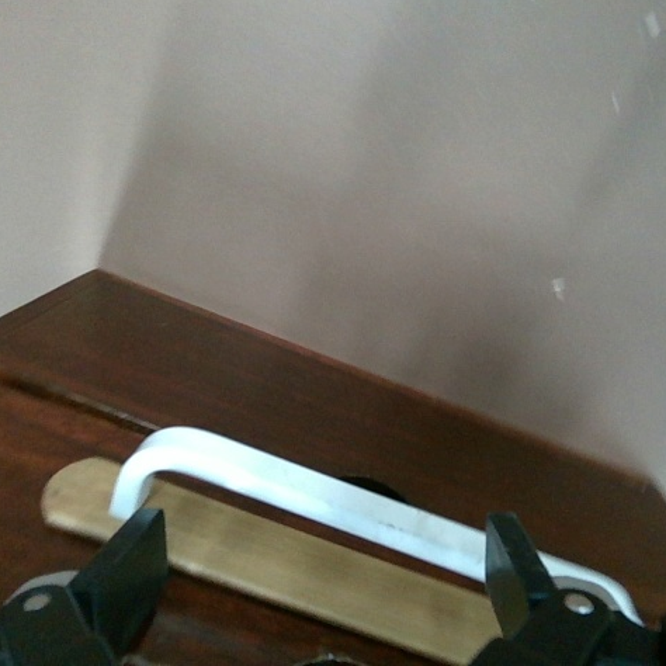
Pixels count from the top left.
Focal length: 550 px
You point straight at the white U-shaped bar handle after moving 3.2 centimetres to the left and 3.0 centimetres up.
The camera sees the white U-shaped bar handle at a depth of 15.1 centimetres.
